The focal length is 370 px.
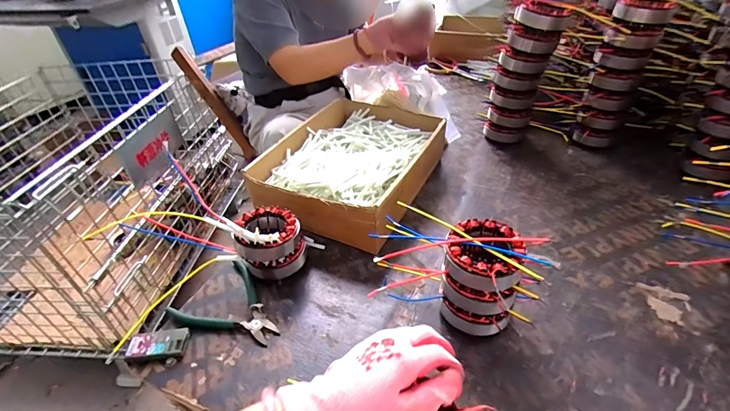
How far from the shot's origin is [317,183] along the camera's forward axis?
580 millimetres

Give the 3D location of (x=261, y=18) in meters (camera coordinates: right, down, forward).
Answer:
(-0.249, -0.450, 0.899)

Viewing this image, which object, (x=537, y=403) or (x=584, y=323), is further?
(x=584, y=323)

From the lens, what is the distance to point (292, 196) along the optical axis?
1.749 feet

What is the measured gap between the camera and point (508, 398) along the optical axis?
392 mm

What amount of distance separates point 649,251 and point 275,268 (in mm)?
535

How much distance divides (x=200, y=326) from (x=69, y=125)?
1.413 meters

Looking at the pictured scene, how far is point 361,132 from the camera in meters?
0.739

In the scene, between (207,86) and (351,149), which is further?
(207,86)

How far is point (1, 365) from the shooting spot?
110.2cm

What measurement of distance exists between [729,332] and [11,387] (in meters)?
1.568

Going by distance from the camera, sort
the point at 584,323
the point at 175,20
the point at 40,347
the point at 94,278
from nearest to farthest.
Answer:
the point at 584,323, the point at 94,278, the point at 40,347, the point at 175,20

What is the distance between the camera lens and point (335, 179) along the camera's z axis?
57.8 centimetres

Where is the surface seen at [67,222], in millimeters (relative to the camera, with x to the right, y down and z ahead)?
(-608, 36, 764)

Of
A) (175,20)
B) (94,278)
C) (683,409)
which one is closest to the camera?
(683,409)

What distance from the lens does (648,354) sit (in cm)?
42.1

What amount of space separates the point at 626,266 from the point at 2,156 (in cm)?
190.0

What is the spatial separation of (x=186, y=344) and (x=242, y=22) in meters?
0.788

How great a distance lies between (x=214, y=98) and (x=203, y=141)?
0.194 metres

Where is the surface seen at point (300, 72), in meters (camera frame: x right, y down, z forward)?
(-0.152, -0.316, 0.886)

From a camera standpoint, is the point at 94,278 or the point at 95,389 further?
the point at 95,389

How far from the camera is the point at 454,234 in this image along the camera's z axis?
1.395 ft

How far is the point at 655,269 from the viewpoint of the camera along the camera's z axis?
0.517 m
